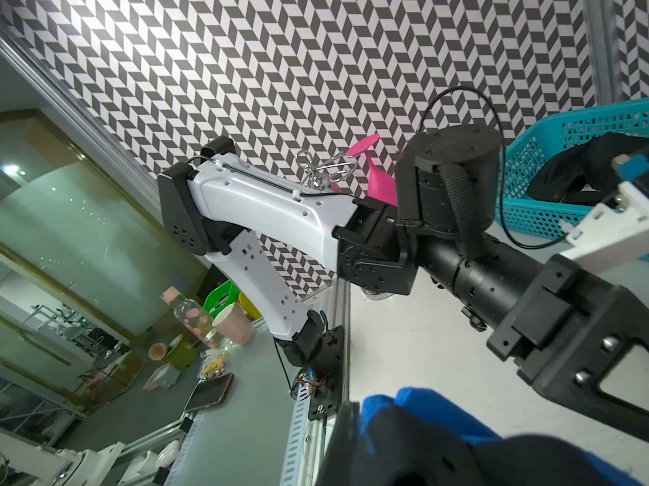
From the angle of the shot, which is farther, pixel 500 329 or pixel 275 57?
pixel 275 57

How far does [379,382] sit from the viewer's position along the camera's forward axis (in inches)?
17.93

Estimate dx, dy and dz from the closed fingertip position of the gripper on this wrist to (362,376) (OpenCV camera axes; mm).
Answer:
(61, 172, 393)

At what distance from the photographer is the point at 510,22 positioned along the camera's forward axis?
1.696ft

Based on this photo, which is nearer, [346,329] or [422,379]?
[422,379]

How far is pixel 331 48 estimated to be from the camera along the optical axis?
0.551 meters

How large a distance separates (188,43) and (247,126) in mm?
171

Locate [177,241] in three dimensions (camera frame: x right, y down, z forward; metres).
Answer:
(-0.197, -0.001, 0.375)

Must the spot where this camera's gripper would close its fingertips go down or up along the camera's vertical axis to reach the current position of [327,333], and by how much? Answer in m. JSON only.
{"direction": "down", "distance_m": 0.128}

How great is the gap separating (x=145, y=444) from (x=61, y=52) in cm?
86.0

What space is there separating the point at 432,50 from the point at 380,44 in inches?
4.14

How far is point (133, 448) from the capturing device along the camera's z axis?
2.399ft

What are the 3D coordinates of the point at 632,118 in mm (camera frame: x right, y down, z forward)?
(524, -199, 445)

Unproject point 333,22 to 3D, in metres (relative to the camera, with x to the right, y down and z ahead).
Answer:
(0.018, -0.394, 0.531)

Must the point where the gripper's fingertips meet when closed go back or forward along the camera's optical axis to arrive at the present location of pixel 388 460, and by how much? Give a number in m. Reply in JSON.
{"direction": "back", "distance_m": 0.032}

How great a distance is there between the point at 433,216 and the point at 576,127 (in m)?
0.557

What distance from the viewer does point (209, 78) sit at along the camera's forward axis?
0.590 metres

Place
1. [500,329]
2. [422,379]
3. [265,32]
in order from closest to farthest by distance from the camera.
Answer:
[500,329], [422,379], [265,32]

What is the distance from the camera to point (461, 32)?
20.91 inches

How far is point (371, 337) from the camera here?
542 millimetres

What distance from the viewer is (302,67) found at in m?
0.570

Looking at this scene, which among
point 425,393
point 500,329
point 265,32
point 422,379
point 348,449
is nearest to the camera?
point 348,449

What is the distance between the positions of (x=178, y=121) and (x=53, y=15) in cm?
25.1

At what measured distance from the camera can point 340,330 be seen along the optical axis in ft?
1.939

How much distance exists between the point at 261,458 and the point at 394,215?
0.488m

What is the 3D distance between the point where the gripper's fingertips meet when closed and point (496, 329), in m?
0.122

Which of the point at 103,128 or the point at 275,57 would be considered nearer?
the point at 275,57
